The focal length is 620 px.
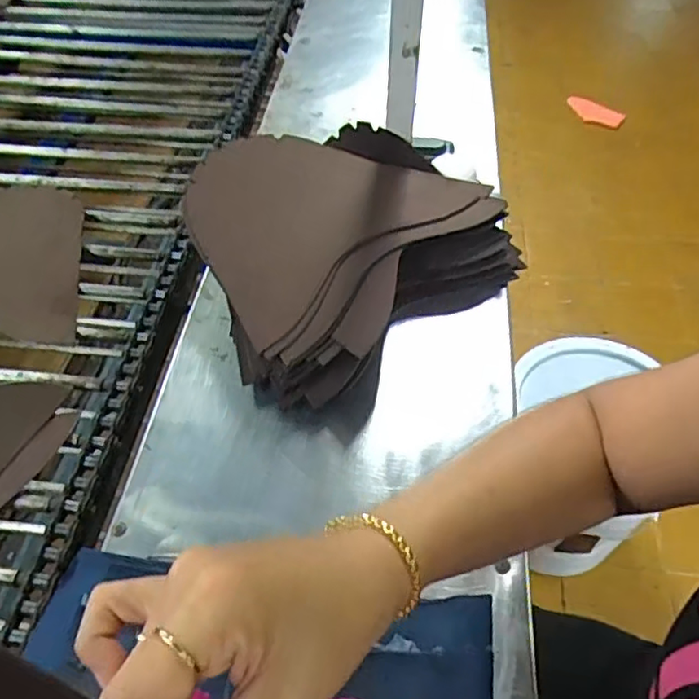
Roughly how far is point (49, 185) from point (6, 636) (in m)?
0.516

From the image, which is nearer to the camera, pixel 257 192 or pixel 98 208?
pixel 257 192

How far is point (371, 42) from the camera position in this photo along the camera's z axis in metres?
0.965

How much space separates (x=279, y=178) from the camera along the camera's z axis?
61.5 cm

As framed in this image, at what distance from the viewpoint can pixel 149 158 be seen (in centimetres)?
77.6

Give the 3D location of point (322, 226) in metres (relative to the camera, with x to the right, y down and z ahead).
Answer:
(-0.026, -0.118, 0.599)

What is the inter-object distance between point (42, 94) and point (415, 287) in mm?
667

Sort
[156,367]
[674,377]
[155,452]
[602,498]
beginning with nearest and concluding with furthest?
[674,377] < [602,498] < [155,452] < [156,367]

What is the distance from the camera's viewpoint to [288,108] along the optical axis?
32.09 inches

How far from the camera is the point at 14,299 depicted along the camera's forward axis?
2.036 feet

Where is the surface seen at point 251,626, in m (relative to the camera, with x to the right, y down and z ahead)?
(-0.031, 0.087, 0.197)

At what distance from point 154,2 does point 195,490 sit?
0.995 meters

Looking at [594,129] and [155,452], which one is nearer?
[155,452]

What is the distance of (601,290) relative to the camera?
1.605 metres

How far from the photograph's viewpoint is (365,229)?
1.968 feet

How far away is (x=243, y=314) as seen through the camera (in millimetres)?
519

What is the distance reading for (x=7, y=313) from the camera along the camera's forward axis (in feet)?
1.982

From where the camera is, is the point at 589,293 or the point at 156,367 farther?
the point at 589,293

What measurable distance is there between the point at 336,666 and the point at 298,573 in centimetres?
3.4

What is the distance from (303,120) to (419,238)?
0.325 m

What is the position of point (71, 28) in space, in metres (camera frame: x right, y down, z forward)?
(-0.459, -0.529, 1.031)

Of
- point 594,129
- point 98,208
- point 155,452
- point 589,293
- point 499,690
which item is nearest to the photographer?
point 499,690

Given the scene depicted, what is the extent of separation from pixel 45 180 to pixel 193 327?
1.066 feet
